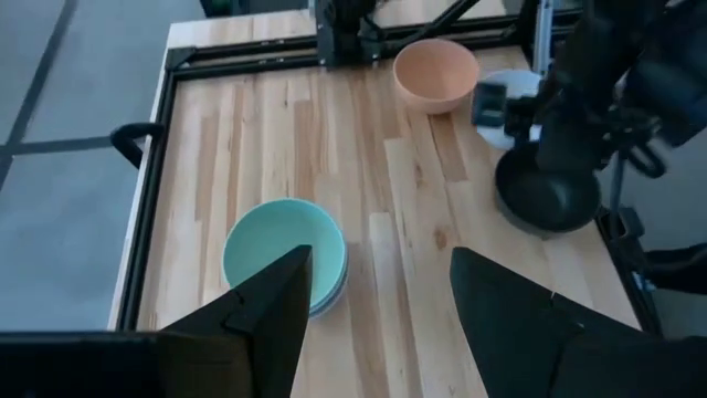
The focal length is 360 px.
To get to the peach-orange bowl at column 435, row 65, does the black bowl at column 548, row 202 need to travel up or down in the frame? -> up
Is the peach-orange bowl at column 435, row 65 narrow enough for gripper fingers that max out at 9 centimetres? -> nope
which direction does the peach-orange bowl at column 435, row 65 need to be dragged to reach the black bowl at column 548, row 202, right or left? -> right
